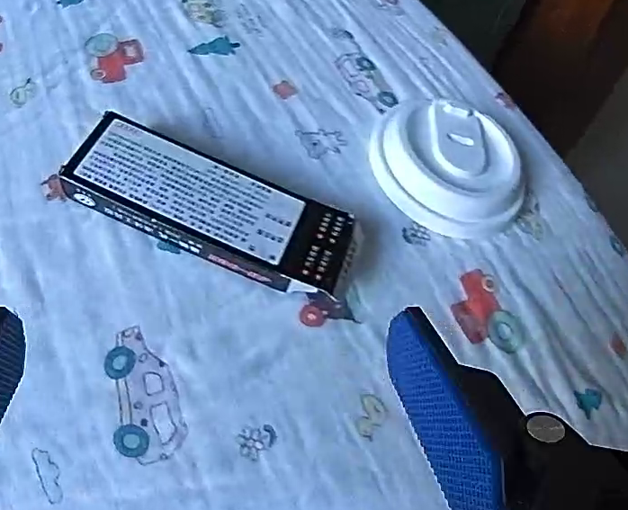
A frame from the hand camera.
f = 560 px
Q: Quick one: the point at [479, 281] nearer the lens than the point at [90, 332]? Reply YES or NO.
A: NO.
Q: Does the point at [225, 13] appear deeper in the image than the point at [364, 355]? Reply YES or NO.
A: YES.
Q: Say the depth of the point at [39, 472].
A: Depth: 17.1 centimeters.
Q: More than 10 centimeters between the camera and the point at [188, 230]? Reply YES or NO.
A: YES.
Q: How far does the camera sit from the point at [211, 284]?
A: Maybe 22.9 centimeters.
